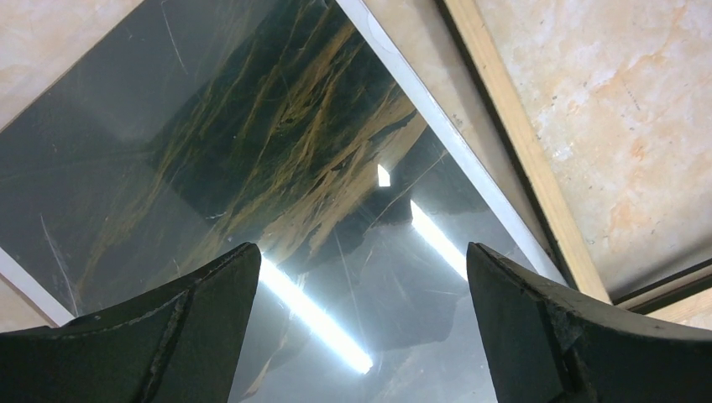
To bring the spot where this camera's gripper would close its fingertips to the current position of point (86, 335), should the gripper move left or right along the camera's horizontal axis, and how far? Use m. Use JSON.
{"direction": "left", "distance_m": 0.043}

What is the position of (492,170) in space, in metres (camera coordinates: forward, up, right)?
(0.249, 0.021, 0.090)

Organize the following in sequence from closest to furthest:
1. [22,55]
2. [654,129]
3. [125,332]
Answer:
1. [125,332]
2. [22,55]
3. [654,129]

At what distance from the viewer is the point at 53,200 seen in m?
0.238

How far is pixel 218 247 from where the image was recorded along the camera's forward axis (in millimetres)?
248

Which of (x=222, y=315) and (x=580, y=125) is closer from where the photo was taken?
(x=222, y=315)

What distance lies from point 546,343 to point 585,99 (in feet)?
0.721

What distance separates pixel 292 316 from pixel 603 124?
0.255m

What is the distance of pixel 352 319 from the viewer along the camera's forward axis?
0.857 feet

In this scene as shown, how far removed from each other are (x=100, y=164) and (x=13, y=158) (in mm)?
55

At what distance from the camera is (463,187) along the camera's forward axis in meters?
0.248

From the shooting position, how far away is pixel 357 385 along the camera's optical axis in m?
0.271

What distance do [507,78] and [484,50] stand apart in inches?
0.95

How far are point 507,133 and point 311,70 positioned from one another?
0.136 m

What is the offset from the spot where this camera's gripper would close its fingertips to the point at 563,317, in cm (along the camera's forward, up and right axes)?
(-7.2, -0.6, 4.3)

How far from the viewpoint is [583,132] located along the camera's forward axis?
9.76 inches

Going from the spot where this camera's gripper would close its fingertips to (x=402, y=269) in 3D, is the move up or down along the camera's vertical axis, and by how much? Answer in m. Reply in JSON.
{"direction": "down", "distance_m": 0.029}

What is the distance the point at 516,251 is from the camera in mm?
257

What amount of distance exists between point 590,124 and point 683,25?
0.085 m

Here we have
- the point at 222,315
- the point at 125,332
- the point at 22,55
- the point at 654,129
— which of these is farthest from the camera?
the point at 654,129

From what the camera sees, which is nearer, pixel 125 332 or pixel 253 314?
pixel 125 332

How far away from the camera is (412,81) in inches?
9.24

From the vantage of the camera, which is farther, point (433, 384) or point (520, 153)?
point (433, 384)

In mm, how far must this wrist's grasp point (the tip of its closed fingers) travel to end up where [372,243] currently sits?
103

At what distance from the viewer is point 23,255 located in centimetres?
24.4

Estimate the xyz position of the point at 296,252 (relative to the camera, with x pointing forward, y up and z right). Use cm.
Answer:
(25.1, -3.5, -4.5)

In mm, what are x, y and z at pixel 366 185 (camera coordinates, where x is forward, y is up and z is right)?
(245, 10, 3)
